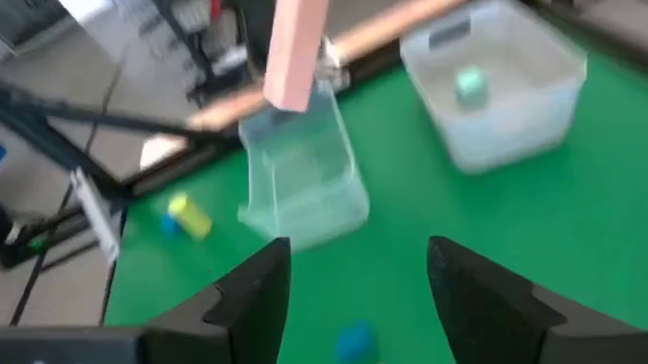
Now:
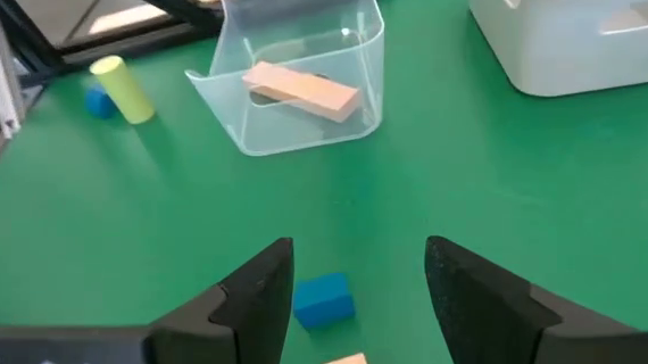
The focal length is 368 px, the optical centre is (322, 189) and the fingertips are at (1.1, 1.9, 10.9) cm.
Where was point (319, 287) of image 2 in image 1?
[349, 332]
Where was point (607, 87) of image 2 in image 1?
[520, 161]
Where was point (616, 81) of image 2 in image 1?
[524, 157]
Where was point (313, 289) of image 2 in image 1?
[345, 334]
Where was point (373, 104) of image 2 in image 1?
[362, 204]
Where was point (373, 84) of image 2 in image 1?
[359, 196]
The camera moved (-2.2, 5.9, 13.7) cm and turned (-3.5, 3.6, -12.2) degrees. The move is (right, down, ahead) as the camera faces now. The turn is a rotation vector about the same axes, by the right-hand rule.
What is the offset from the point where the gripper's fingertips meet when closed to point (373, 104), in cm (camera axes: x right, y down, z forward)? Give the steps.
Match in image 1: (362, 204)
Lens distortion: small
With the camera's turn undone = (362, 204) rotated by (3.5, -3.6, 12.2) degrees = (337, 187)
Shift in y = 187 - 104 = 83 px
Pixels from centre = 187 - 189 = -2 px
Depth = (focal length · move down - pixels from centre · move ahead) / shift = (368 · 5.9 - (-2) · 13.7) / 83 = (2171.2 - (-27.4)) / 83 = 2198.6 / 83 = 26.5 cm
Right of the camera = (x - centre x) · depth / focal length = (373 - 322) · 26.5 / 368 = 3.7 cm
Down from the camera = (y - centre y) · depth / focal length = (104 - 189) · 26.5 / 368 = -6.1 cm
Offset = (right, down, depth) - fingertips = (3.7, -6.1, 26.5) - (1.1, 1.9, 10.9) = (2.6, -8.0, 15.6) cm
Would the fingertips close on that exact spot? no
